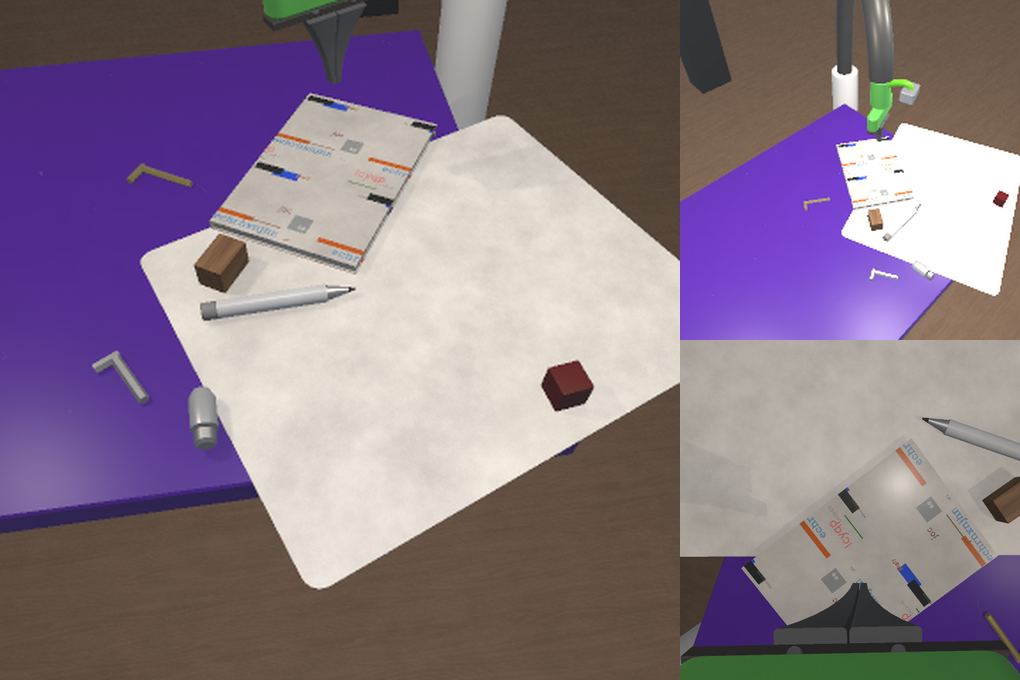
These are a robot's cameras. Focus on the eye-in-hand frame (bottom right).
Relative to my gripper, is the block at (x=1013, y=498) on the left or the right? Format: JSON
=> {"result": "right"}
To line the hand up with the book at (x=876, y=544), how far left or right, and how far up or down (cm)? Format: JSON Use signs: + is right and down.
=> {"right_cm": 1.0, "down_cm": -0.5}
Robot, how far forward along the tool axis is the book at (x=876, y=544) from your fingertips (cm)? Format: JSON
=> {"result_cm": 10.3}
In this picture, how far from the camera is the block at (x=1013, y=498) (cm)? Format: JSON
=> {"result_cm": 23.5}
